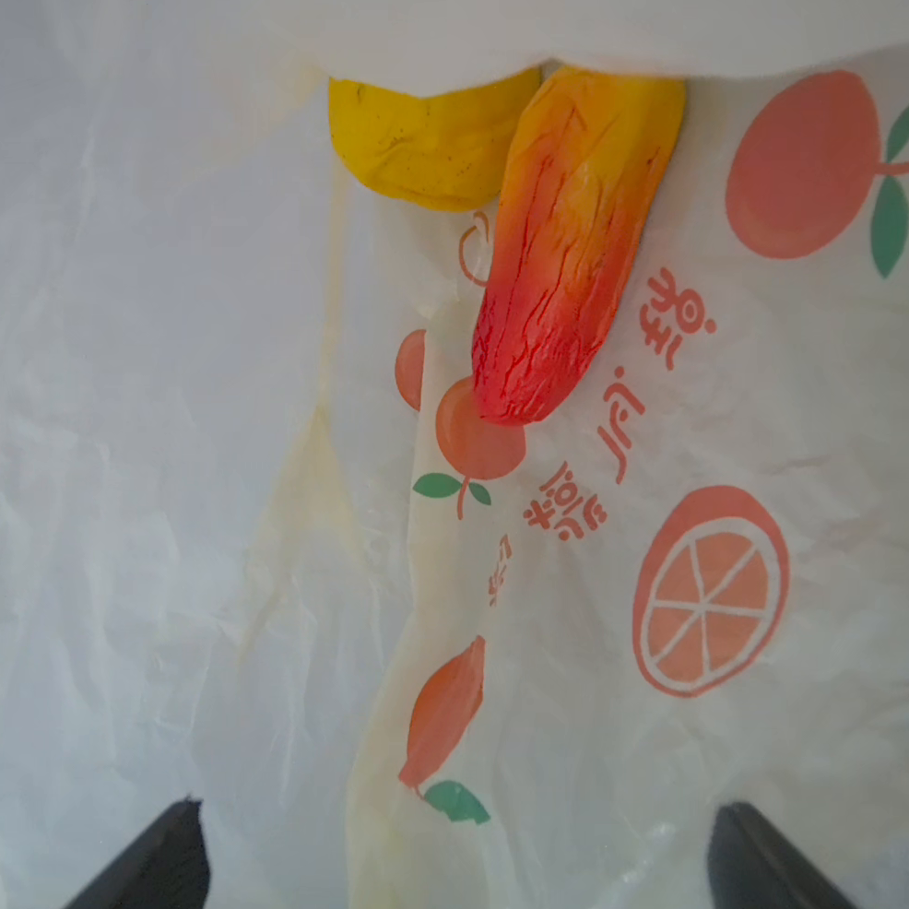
### In the tool frame, what is the left/right and up/down move toward the yellow fruit at (423, 151)? Round it.
1 inch left / 3 inches up.

### How far forward, along the gripper's axis, is the yellow fruit at (423, 151) from the tips of the jaws? Round it.
8 inches.

